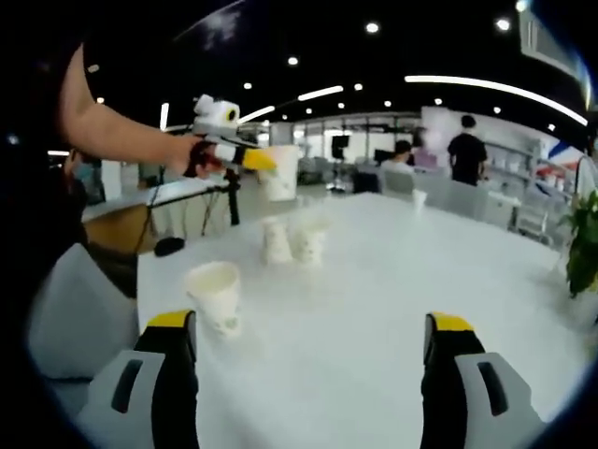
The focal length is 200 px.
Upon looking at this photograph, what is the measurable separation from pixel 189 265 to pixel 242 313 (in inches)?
8.63

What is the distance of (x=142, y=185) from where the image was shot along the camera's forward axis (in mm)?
4384

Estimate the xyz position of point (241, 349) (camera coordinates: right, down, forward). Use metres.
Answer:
(-0.089, 0.162, 0.215)

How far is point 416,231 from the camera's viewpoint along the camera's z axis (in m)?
0.603

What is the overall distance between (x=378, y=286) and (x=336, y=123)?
595.5 cm

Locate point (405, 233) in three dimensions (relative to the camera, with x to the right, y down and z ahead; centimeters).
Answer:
(31.1, 1.9, 59.0)

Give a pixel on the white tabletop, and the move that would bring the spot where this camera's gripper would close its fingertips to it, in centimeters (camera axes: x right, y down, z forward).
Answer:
[375,281], offset (11.9, 5.0, 23.8)

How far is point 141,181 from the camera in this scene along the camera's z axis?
4.328m

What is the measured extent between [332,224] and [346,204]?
0.292 meters

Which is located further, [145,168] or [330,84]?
[145,168]

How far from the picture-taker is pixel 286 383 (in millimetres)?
173

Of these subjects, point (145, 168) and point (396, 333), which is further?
point (145, 168)

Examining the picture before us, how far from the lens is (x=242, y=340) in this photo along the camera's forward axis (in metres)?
0.229

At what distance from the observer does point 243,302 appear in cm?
30.6

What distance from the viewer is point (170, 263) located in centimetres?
40.0

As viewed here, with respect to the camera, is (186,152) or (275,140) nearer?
(186,152)

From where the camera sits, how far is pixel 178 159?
0.284 m

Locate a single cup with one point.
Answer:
[216, 296]

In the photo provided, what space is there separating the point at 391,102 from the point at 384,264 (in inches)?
216.54
